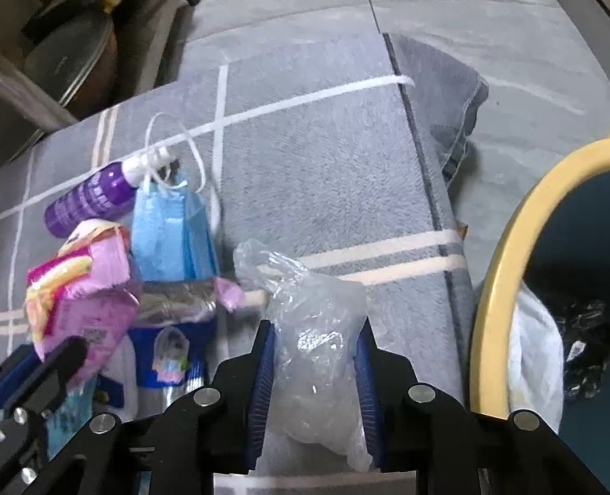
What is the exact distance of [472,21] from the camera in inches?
19.74

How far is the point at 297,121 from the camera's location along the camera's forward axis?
0.230 metres

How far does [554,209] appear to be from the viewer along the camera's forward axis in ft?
0.494

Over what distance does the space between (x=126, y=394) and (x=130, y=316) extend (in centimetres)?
7.3

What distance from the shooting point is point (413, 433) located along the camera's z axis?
0.067 metres

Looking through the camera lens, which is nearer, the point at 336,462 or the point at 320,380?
the point at 320,380

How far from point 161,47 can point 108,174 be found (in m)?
0.447

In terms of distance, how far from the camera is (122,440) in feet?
0.209

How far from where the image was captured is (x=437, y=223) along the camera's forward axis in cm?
19.0

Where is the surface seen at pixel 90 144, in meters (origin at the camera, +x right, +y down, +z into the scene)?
(-0.205, -0.097, 0.279)

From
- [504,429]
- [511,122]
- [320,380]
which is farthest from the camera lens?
[511,122]

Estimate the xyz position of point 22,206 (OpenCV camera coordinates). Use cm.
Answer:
(-30.5, -4.3, 28.5)

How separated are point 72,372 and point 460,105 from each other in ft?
1.174

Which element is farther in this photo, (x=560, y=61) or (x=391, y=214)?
(x=560, y=61)

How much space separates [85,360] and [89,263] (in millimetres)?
50

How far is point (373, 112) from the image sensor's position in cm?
21.8

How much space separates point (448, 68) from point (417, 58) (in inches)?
1.76

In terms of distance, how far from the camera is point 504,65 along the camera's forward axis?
46.4 centimetres

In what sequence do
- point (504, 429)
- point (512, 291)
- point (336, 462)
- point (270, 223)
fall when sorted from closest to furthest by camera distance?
point (504, 429), point (512, 291), point (336, 462), point (270, 223)

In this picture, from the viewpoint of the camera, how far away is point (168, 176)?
237mm

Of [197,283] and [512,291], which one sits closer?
[512,291]

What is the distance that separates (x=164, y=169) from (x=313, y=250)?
0.434 feet

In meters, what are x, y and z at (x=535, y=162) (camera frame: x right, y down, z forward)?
(0.328, -0.121, 0.413)
